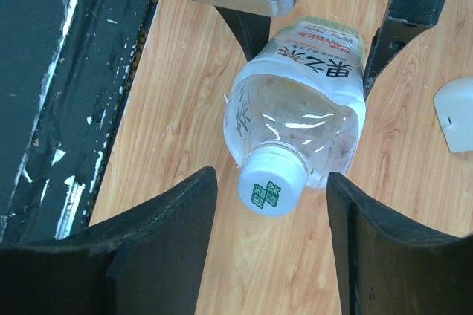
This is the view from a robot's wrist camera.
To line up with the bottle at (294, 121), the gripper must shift right.
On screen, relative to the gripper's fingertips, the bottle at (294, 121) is higher.
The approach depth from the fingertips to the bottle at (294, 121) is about 0.041 m.
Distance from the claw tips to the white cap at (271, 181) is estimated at 0.003 m.
